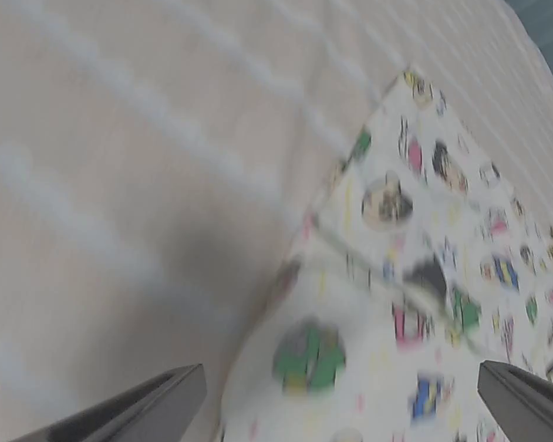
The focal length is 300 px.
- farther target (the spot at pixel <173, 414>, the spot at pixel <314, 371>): The spot at pixel <314, 371>
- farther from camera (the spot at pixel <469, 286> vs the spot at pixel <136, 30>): The spot at pixel <469, 286>
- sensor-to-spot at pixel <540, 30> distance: 882 millimetres
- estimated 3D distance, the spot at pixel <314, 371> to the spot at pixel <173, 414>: 107 millimetres
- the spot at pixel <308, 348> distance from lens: 165 millimetres
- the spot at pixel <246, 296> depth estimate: 166 millimetres
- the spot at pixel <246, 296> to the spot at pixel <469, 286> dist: 211 millimetres
